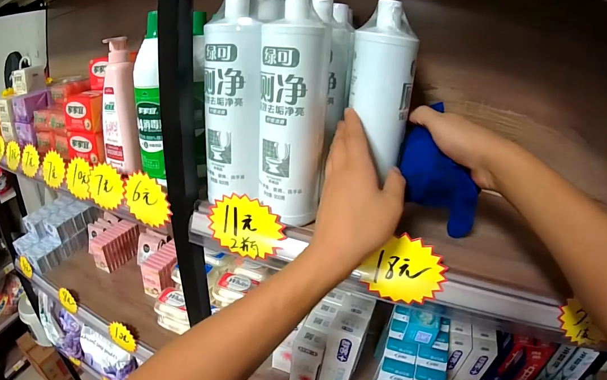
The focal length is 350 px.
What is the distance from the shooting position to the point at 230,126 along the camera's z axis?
14.92 inches

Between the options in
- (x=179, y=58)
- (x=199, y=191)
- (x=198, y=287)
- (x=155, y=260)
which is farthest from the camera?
(x=155, y=260)

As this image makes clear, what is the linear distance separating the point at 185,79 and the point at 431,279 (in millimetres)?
354

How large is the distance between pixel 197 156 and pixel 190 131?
0.147 ft

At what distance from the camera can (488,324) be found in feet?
1.861

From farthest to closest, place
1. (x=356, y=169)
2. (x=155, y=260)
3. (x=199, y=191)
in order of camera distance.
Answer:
(x=155, y=260) > (x=199, y=191) > (x=356, y=169)

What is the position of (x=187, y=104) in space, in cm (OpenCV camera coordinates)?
(-13.5, -10.1, 38.1)

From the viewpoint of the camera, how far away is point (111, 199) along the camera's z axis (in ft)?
1.582

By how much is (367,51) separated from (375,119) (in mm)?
77

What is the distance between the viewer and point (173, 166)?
40.8 centimetres

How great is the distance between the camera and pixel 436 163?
34.8cm

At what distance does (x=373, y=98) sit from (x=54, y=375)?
2.153m

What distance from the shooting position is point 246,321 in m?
0.270

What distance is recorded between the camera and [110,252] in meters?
0.898

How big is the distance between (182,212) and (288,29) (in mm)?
261

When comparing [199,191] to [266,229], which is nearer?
[266,229]

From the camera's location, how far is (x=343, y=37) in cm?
38.6

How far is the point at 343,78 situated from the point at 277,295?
0.266m

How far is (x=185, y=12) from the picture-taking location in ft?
1.146

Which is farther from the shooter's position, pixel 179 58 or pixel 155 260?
pixel 155 260

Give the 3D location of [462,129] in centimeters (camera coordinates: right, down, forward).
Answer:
(15.6, -6.1, 31.2)

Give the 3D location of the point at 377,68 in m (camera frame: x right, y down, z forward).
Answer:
(0.081, -0.131, 0.352)

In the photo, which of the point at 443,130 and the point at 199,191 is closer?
the point at 443,130
